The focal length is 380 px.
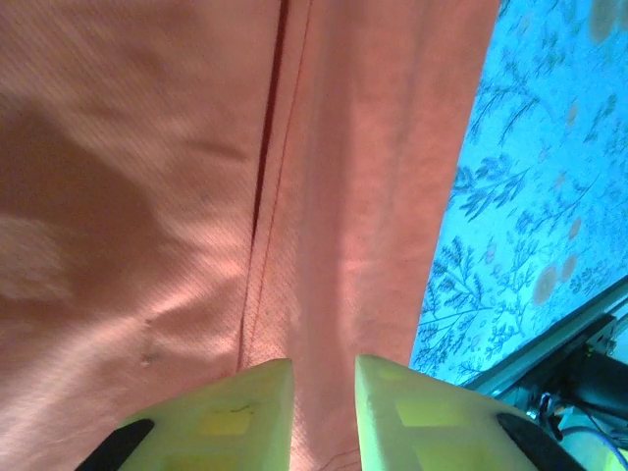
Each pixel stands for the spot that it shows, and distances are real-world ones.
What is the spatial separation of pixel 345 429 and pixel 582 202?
0.887ft

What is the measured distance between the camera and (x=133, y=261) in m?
0.12

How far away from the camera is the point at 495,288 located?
0.27 meters

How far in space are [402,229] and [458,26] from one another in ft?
0.31

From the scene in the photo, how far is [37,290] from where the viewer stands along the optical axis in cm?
10.7

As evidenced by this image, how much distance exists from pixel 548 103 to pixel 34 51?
26.7 cm

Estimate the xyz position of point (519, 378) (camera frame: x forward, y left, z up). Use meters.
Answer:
(0.343, -0.183, -0.129)

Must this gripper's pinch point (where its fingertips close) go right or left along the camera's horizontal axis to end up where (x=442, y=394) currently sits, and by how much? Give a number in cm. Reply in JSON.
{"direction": "right", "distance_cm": 2.1}

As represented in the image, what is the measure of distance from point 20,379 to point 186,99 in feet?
0.31

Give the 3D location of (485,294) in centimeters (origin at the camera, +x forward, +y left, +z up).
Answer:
(26.3, -11.6, -4.1)

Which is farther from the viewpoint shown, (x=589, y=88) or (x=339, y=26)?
(x=589, y=88)

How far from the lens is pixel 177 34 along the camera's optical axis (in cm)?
11.1

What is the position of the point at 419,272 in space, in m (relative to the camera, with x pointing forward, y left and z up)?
(0.197, -0.053, -0.019)

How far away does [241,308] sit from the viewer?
0.474ft

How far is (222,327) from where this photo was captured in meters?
0.14

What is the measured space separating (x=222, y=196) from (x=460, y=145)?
12.2cm

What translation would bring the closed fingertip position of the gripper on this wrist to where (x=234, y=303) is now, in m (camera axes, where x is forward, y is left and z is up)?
(0.048, 0.033, 0.009)

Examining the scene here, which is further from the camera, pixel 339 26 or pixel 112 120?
pixel 339 26

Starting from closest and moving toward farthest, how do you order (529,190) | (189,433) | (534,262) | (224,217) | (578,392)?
(189,433)
(224,217)
(529,190)
(534,262)
(578,392)

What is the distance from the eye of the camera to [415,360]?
234mm

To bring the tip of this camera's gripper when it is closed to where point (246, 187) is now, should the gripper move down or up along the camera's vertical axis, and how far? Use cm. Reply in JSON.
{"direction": "up", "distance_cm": 5.1}

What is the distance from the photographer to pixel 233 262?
0.14 meters

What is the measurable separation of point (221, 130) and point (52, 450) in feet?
0.38

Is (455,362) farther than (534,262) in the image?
No

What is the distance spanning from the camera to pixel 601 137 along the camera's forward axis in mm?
305

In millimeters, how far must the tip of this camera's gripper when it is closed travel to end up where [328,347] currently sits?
85

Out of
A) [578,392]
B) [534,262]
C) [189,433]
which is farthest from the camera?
[578,392]
